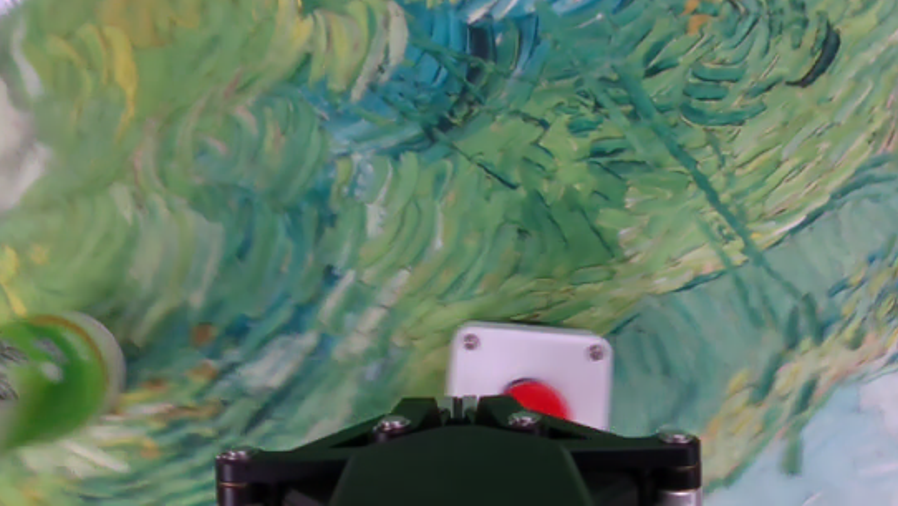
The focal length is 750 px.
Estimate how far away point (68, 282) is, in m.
0.418
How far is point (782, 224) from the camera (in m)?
0.414
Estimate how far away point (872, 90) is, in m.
0.417
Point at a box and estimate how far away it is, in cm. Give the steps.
Position in the image: (511, 357)
Opposite edges: (451, 348), (610, 384)
Apparent span = √((610 − 451)² + (384 − 348)²) = 163 px
Physical span ≈ 7.4 cm
Distance from the camera = focal length × physical span / apparent span = 750 × 7.4 / 163 = 34.0 cm
